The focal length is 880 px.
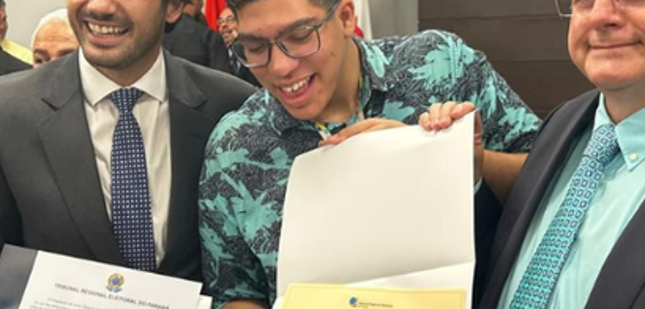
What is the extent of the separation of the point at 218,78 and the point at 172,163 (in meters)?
0.26

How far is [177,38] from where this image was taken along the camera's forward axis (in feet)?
14.6

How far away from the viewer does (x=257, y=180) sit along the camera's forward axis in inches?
62.5

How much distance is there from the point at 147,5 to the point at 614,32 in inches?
35.6

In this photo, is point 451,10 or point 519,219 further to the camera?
point 451,10

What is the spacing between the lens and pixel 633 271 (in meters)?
1.11

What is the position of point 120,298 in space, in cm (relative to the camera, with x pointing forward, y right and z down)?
(148, -34, 24)

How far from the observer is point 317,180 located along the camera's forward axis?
1.46m

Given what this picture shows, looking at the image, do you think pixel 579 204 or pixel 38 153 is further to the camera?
pixel 38 153

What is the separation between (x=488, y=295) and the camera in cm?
136

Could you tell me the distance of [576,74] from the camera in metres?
6.01

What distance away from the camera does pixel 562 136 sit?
141 cm

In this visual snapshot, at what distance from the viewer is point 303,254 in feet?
4.67

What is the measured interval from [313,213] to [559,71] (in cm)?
502

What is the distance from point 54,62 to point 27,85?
10 centimetres

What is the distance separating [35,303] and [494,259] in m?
0.78

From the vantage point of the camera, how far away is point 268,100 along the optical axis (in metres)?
1.63

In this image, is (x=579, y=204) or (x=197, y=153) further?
(x=197, y=153)

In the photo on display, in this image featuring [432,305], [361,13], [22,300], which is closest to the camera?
[432,305]

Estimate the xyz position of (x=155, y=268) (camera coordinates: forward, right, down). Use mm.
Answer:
(1699, -319, 219)

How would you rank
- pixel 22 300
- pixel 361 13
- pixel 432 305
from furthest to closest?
pixel 361 13 > pixel 22 300 > pixel 432 305

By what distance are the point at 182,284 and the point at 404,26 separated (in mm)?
5661

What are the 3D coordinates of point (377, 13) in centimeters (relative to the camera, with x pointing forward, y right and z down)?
(676, 43, -109)
